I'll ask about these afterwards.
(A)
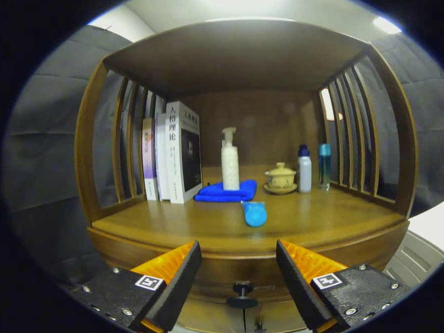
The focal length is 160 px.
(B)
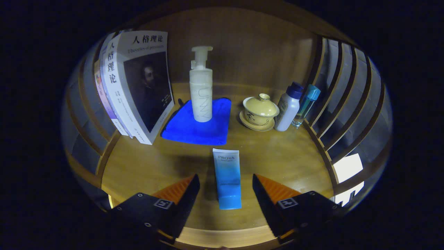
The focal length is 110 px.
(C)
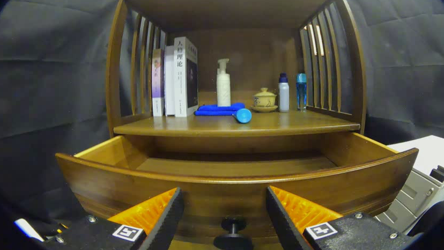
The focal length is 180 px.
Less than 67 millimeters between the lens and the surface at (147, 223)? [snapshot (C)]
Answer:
no
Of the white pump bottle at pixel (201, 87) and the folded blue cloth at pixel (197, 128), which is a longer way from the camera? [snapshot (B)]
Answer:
the folded blue cloth
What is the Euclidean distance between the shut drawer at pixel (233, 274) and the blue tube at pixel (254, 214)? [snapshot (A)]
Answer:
99 millimeters
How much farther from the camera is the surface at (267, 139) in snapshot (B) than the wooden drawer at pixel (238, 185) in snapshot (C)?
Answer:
91 millimeters
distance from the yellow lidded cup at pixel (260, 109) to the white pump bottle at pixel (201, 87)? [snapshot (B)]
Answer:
121 millimeters
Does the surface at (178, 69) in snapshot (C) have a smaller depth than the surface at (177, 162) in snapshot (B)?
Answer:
no
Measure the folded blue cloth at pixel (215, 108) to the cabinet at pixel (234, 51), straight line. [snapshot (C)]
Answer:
283 millimeters
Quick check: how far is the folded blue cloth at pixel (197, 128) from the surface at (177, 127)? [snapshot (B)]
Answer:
42 millimeters
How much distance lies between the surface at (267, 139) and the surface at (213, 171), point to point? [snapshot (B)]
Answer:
144 millimeters
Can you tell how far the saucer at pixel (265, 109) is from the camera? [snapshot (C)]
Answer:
517 millimeters
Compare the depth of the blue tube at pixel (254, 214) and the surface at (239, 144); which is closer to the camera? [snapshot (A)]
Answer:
the blue tube at pixel (254, 214)
